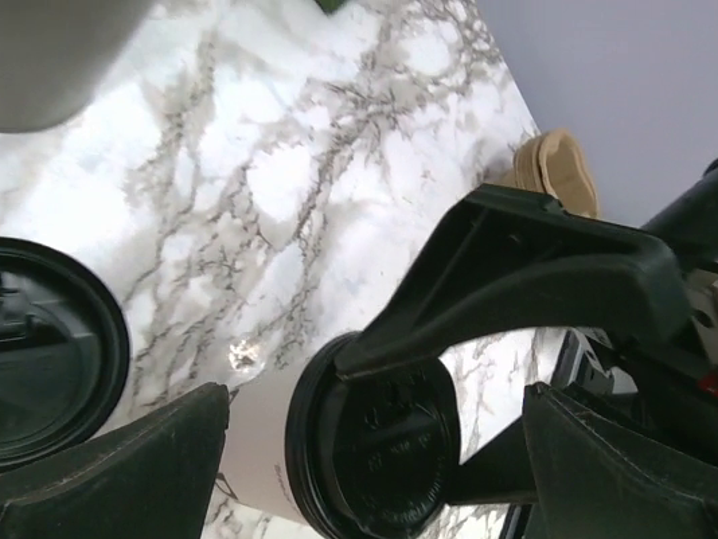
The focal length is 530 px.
fingertip approach distance the black lid at pixel column 46, row 354 - 2.1 inches
left or right from the fingertips to the black lid at pixel column 46, row 354 - Left
